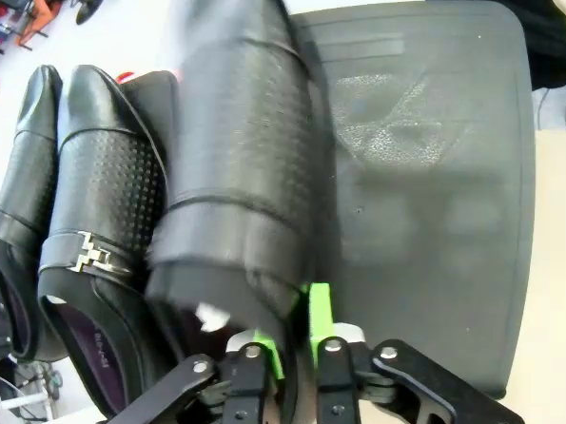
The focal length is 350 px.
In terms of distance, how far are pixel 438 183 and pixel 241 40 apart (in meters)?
0.130

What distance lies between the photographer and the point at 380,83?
0.181 meters

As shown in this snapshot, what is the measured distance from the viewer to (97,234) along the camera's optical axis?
186 millimetres

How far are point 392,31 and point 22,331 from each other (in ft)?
1.253

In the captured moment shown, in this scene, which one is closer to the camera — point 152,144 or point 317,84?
point 317,84

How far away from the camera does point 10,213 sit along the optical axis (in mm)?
221

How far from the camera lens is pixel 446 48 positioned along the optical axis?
16.3 cm

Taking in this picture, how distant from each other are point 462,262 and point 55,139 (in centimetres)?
32.2

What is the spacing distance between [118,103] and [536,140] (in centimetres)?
33.9

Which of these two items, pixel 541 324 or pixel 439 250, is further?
pixel 541 324

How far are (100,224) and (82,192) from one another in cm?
2.8

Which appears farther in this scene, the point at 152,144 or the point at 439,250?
the point at 152,144

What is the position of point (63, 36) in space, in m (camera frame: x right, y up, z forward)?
(-1.903, 1.505, 2.273)

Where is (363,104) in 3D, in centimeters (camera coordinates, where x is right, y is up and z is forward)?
(4.6, 6.2, 18.7)

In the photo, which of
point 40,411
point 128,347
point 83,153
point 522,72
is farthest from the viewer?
point 40,411

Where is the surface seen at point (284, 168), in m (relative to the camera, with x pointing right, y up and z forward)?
(0.001, 0.018, 0.143)

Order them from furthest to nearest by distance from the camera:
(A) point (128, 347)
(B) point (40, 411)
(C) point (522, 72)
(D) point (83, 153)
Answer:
(B) point (40, 411) > (D) point (83, 153) > (A) point (128, 347) > (C) point (522, 72)

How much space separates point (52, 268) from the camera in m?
0.173

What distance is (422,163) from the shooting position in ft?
0.593

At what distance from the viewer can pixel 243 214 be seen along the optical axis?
0.129 m

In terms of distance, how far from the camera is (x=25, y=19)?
2.451 m

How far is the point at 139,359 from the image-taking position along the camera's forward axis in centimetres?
18.4

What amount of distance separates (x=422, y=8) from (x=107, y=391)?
1.080 feet
